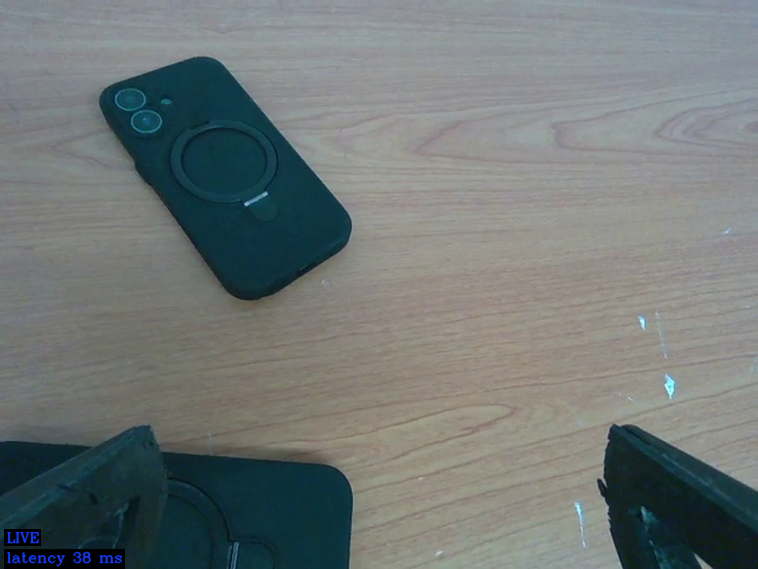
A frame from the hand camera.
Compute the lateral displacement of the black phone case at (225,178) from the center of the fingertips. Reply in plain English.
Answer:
Roughly 83 mm left for the black phone case at (225,178).
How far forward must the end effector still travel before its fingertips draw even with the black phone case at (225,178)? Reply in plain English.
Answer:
The black phone case at (225,178): 175 mm.
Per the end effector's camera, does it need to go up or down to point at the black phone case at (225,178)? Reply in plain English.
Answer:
It's up.
